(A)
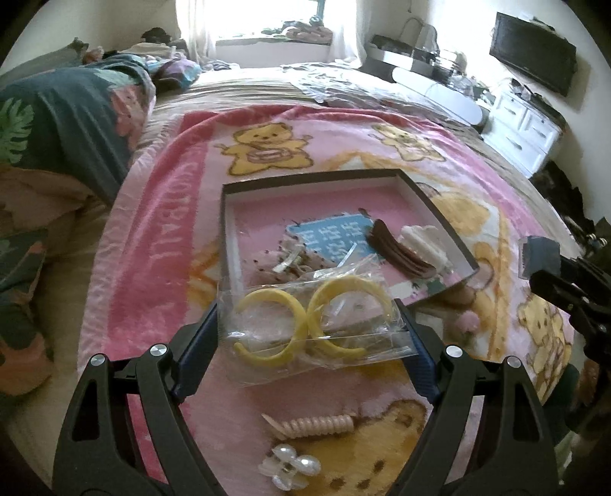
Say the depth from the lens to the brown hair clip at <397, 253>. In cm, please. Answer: 28.9 centimetres
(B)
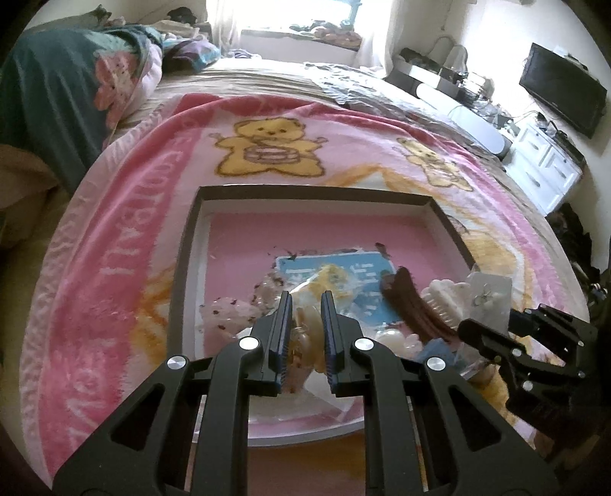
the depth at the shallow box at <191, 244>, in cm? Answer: 19.1 centimetres
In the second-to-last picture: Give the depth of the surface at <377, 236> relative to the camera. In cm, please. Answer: 29.4 centimetres
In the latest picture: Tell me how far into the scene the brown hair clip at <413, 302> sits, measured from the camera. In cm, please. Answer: 20.5 centimetres
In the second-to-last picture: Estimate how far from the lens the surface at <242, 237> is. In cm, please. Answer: 29.9 centimetres
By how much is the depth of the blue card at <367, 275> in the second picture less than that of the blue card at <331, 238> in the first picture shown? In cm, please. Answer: 7.5 centimetres
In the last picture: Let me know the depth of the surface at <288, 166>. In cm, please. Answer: 33.4 centimetres
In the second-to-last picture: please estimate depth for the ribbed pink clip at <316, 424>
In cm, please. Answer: 15.1 centimetres
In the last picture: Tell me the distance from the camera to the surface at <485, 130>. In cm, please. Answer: 123.0 centimetres
